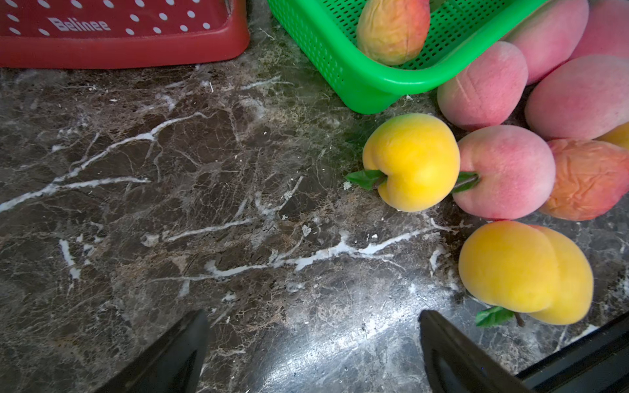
1. left or right to line up w/ the pink fuzzy peach at (x=505, y=153)?
right
2. pointing at the glossy green perforated basket at (x=468, y=23): required horizontal and vertical move
(Unit: centimetres)
right: 20.7, up: 14.6
3. From the hand camera, give the pink fuzzy peach at (x=505, y=153)'s vertical offset from the gripper centerline. (Unit: centimetres)
up: 3.5
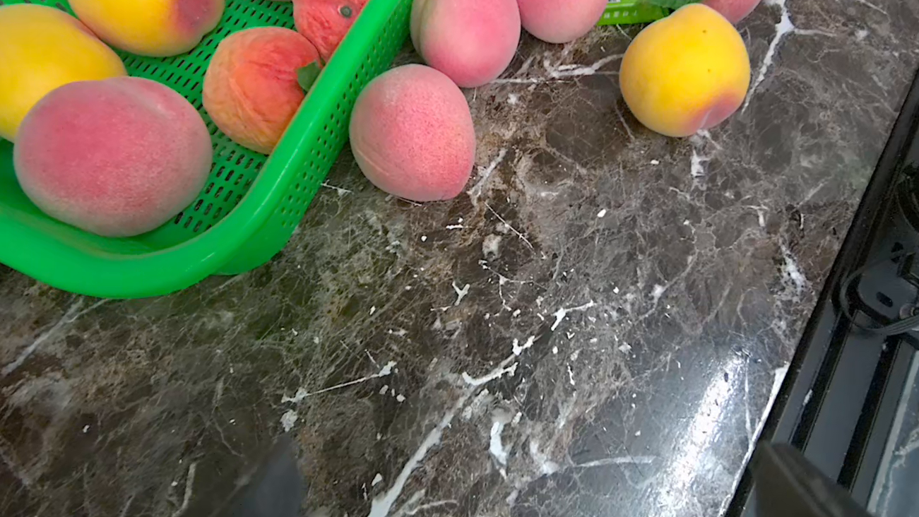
4. left or right to line up w/ the orange-red peach at (x=251, y=90)?
left
5. From the hand camera, give the orange-red peach at (x=251, y=90)'s vertical offset from the gripper centerline. (Unit: centimetres)
up: 1.6
